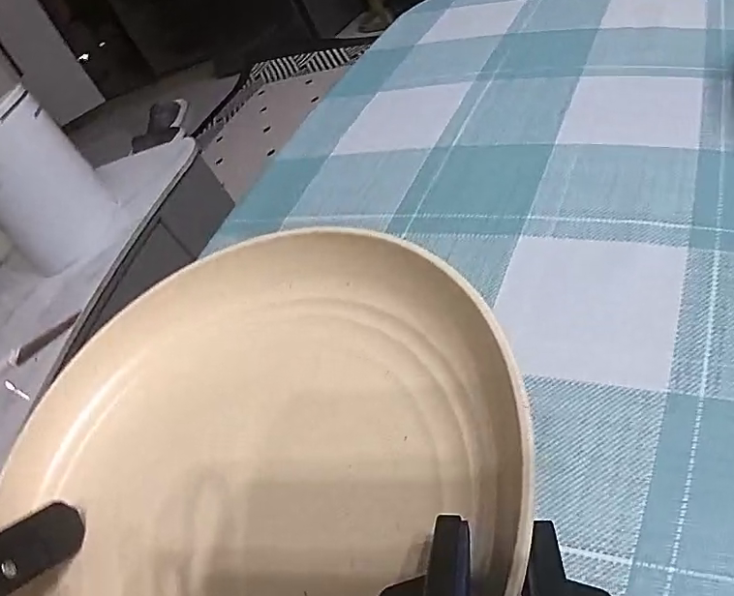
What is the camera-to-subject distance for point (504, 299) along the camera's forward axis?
0.239 meters

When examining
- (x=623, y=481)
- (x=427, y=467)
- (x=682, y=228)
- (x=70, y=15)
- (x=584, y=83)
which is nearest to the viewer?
(x=427, y=467)

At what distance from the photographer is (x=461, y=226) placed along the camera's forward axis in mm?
279

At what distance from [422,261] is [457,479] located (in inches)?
2.52

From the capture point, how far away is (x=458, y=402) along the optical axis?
15.6 cm

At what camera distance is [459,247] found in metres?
0.271

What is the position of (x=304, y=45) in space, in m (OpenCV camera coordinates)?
(-0.228, -0.809, 1.783)

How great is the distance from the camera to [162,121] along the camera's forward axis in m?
1.839

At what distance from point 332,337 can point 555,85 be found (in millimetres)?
237

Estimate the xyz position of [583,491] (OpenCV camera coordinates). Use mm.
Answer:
(68, 62, 173)

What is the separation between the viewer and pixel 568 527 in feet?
0.549

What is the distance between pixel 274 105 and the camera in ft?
5.323

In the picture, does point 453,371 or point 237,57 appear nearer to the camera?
point 453,371

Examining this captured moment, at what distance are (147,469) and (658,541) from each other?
168mm

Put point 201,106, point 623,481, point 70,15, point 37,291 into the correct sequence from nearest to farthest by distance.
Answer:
point 623,481
point 37,291
point 201,106
point 70,15

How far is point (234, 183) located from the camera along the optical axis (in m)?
1.397

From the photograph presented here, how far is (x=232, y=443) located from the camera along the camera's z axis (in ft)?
0.591

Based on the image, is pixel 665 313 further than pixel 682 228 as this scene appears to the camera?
No

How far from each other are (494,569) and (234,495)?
0.279 feet

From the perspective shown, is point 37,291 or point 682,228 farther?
point 37,291

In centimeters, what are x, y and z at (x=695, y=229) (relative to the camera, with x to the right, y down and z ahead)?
(13.6, -3.3, 22.2)

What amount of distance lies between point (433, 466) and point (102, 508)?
12.1 cm

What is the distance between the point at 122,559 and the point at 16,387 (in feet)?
1.658
